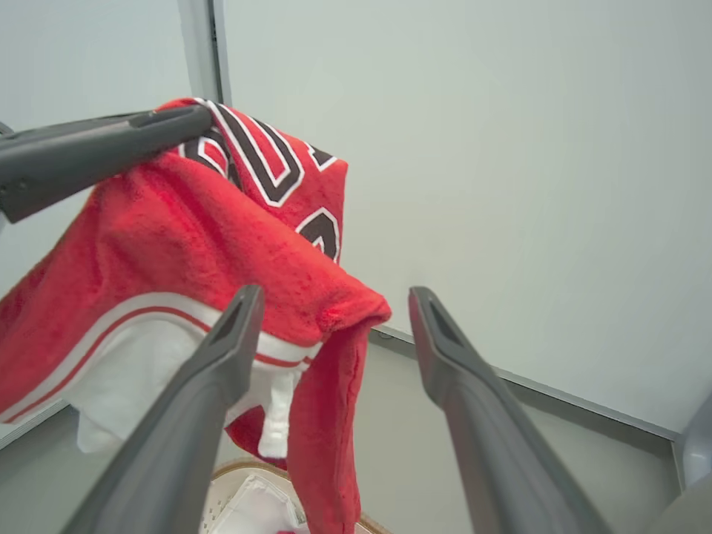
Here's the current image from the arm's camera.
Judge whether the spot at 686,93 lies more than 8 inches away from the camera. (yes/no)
yes
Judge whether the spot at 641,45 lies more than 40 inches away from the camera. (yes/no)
no
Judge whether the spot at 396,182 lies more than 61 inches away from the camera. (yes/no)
no
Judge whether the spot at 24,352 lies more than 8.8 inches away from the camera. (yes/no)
no
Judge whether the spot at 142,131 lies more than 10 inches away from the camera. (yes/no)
no
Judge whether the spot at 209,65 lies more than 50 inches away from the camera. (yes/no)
no
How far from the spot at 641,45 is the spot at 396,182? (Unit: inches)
Just about 14.3 inches.
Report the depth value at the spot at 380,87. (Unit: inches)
The spot at 380,87 sits about 23.8 inches away.
